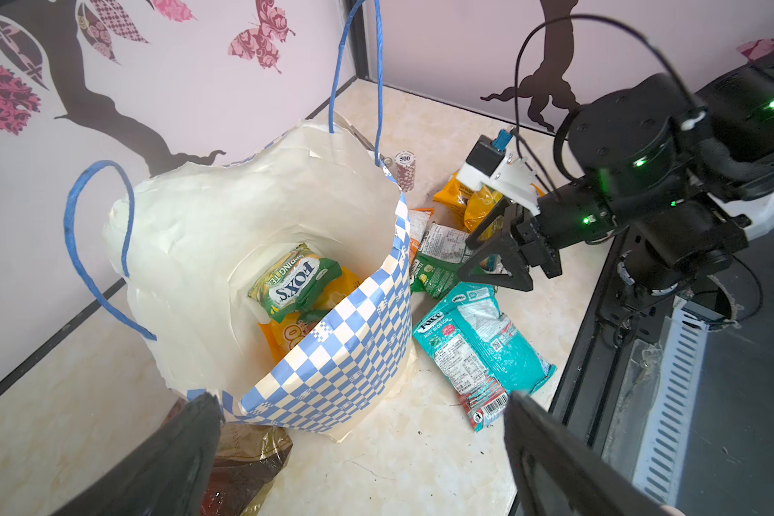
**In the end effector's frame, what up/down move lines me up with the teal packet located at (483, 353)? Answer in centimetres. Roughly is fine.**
down by 21 cm

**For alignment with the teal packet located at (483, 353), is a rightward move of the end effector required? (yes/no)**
yes

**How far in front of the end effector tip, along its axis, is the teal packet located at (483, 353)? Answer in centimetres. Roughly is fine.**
approx. 23 cm

